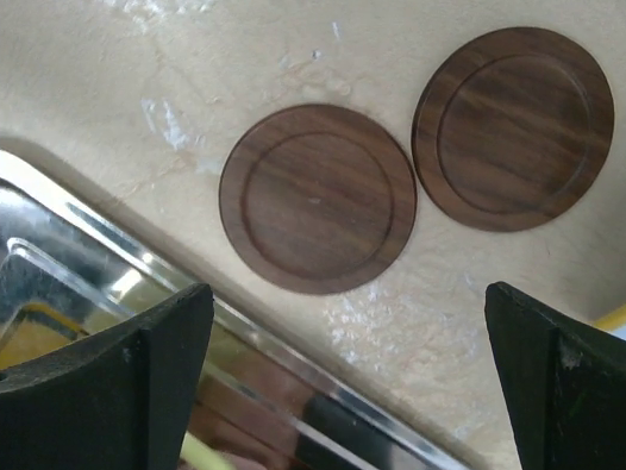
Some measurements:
How big is the sideways gap from the hand to the dark brown coaster near (514, 119), and which way?
A: right: 73 mm
B: left: 73 mm
A
What's the forward offset of the dark brown coaster near (514, 119) from the fingertips along the tool axis?
A: 52 mm
B: 89 mm
B
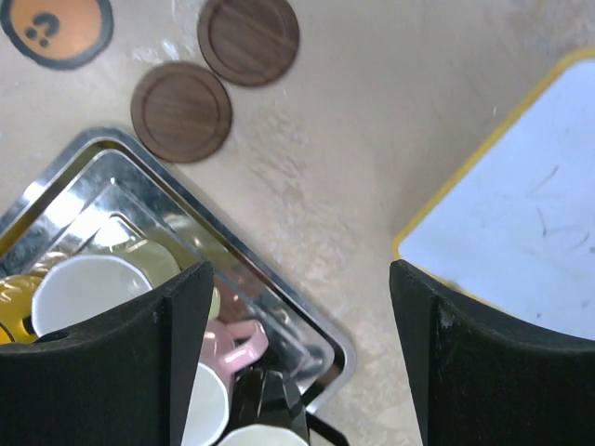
How big is the sideways gap from the hand to the pinkish-white cup, and which way?
A: left: 60 mm
B: right: 60 mm
A
What's the forward offset of the dark brown coaster near (248, 37) from the fingertips along the tool axis?
A: 123 mm
B: 257 mm
B
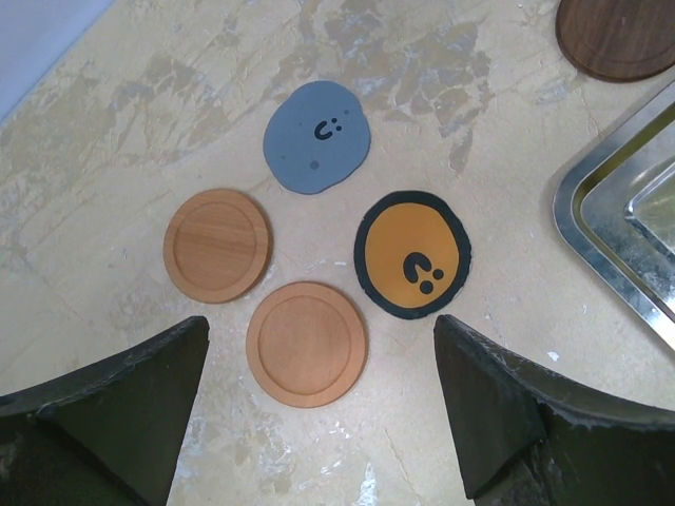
How big is the sideways gap from the hand to the blue coaster near (317, 136), and which way, in millimetres?
Left: 10 mm.
What's the forward offset of the blue coaster near (317, 136) from the fingertips along the tool axis?
A: 138 mm
B: 201 mm
B
